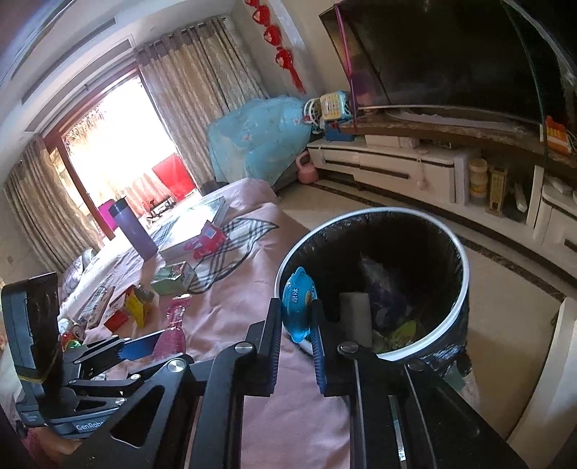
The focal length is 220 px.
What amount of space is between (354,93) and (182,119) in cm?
178.1

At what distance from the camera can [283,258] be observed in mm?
311

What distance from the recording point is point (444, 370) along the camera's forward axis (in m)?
0.123

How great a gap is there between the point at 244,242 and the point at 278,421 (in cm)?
29.5

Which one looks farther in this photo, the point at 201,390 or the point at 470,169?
the point at 470,169

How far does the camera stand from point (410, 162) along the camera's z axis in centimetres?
84.2

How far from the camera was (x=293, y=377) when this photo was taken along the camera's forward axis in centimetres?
16.7

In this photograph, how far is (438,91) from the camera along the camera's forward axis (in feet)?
2.143

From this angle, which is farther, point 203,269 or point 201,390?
point 203,269

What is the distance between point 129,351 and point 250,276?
0.187 m

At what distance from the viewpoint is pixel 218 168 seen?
2117 mm

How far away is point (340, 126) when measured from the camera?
3.723ft

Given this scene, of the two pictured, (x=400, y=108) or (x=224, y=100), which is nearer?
(x=400, y=108)

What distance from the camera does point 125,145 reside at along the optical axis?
7.803ft

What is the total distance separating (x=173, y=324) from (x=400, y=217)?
0.899 ft

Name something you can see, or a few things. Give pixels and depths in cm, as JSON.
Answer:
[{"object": "blue packet", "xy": [297, 301], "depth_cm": 10.8}]

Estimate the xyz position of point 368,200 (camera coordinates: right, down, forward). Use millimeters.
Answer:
(437, -272, 1228)

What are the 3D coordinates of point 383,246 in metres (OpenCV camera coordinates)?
(0.119, -0.001, 0.275)
